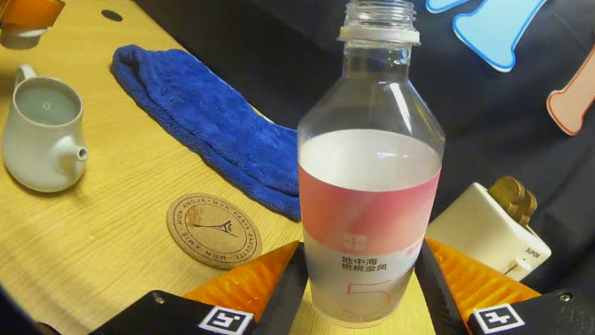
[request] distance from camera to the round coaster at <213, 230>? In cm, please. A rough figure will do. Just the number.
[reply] 24
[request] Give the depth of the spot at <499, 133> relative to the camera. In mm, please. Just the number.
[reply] 416
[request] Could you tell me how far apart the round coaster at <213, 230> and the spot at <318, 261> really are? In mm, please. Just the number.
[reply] 147
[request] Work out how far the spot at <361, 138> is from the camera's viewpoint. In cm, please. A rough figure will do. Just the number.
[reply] 9
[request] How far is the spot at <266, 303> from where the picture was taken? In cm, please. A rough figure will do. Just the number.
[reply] 9
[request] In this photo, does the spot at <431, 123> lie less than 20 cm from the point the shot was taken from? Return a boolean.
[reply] true
